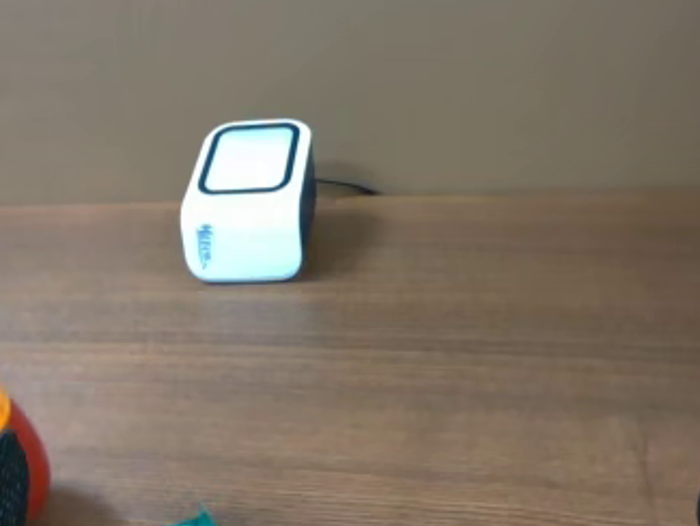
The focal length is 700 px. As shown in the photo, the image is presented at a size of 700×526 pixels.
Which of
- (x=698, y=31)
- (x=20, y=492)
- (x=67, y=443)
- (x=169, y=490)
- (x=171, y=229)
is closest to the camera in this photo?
(x=20, y=492)

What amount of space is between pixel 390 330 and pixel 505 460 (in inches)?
5.03

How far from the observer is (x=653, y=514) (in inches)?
12.21

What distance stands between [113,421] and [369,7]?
36.6 centimetres

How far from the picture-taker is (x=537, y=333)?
43.5cm

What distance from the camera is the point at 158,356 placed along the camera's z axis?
0.455 m

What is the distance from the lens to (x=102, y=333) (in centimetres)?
48.5

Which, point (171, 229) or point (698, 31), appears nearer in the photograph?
point (698, 31)

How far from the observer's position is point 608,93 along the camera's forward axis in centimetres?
56.0

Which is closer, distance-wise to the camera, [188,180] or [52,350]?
[52,350]

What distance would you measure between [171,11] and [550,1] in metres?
0.315

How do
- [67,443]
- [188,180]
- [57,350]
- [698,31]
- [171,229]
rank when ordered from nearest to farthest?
[67,443] → [57,350] → [698,31] → [171,229] → [188,180]

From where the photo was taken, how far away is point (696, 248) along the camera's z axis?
1.641 feet

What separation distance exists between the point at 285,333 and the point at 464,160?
0.246 m

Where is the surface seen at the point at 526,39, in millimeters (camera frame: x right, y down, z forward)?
(142, -179, 548)

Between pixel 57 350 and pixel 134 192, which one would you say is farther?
pixel 134 192

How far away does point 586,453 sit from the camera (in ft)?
1.132

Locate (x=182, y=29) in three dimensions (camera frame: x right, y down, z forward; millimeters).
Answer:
(-145, -202, 593)

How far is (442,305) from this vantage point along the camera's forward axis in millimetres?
473

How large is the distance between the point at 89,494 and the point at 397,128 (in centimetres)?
38.2

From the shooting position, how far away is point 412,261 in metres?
0.528

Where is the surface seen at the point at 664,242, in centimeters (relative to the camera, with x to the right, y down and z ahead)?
(23.4, -1.5, 51.4)

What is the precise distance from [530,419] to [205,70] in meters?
0.412
